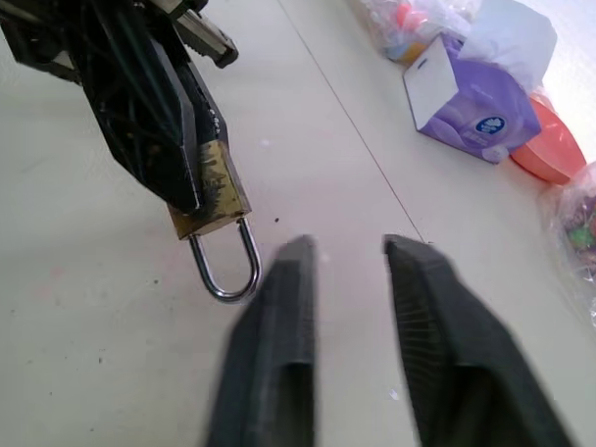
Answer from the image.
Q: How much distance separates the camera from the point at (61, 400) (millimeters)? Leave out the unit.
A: 139
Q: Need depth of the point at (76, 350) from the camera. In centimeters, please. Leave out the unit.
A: 15
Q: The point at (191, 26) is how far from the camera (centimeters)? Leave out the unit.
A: 13
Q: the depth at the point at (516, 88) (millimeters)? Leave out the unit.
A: 367
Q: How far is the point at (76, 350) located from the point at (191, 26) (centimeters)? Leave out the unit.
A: 13
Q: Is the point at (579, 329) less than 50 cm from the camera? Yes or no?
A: Yes
